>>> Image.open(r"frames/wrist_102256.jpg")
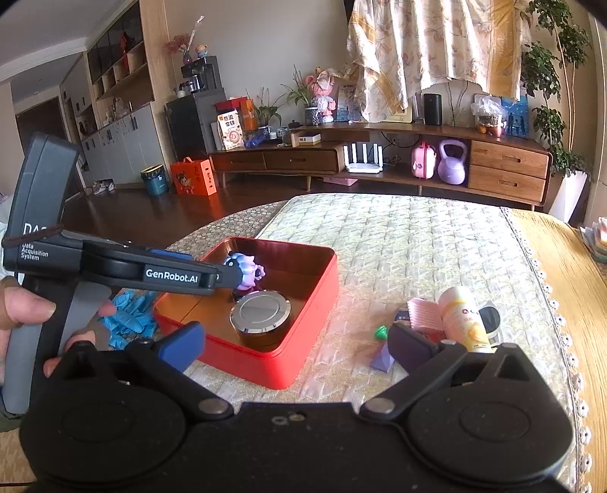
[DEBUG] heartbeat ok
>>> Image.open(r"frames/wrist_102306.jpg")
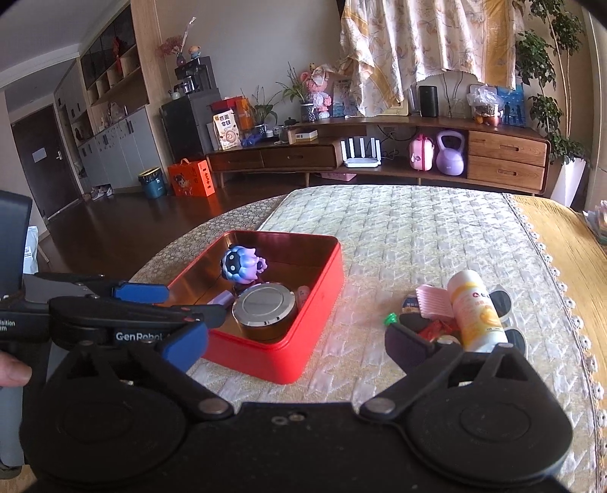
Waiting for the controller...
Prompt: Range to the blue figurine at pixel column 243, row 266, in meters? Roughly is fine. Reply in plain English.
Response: Looking through the camera, the blue figurine at pixel column 243, row 266 is about 0.4m away.

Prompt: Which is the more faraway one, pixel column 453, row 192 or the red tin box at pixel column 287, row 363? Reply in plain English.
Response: Of pixel column 453, row 192 and the red tin box at pixel column 287, row 363, the one sitting further away is pixel column 453, row 192.

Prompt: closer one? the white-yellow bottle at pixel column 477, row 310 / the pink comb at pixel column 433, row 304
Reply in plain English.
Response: Of the white-yellow bottle at pixel column 477, row 310 and the pink comb at pixel column 433, row 304, the camera is closer to the white-yellow bottle.

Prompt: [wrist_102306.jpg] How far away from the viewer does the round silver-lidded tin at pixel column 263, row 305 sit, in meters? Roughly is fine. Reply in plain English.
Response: The range from the camera to the round silver-lidded tin at pixel column 263, row 305 is 0.3m.

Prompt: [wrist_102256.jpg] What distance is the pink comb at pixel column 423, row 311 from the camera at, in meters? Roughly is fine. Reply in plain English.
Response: The pink comb at pixel column 423, row 311 has a depth from the camera of 0.3m.

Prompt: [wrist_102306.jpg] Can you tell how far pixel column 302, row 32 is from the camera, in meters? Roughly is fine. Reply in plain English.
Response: From where the picture was taken, pixel column 302, row 32 is about 1.5m away.

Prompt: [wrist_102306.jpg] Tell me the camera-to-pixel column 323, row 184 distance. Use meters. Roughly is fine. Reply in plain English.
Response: The z-distance from the camera to pixel column 323, row 184 is 2.0m.

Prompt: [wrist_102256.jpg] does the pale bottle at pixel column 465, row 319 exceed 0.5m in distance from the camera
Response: no

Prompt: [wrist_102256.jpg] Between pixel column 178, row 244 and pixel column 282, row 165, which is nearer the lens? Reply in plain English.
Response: From the camera's viewpoint, the closer of pixel column 282, row 165 and pixel column 178, row 244 is pixel column 178, row 244.

